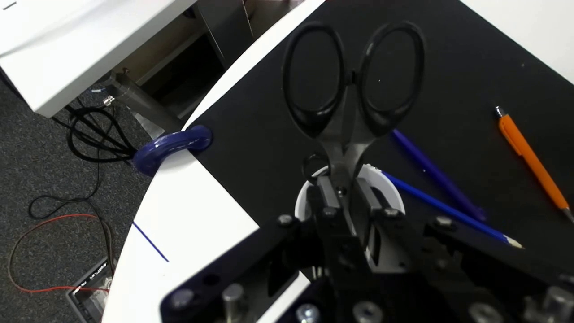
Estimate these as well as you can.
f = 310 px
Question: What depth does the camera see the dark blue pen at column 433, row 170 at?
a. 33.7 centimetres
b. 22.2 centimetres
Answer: a

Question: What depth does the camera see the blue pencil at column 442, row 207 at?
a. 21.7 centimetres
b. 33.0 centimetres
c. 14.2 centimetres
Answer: b

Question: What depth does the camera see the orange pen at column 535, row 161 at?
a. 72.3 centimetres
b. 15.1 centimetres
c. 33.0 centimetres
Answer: c

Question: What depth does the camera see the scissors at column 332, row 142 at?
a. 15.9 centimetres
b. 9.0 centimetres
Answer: a

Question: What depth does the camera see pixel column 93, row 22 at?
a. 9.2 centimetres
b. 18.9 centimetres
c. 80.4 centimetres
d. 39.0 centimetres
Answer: d

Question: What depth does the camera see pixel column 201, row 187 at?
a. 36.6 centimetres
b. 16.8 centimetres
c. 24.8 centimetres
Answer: a

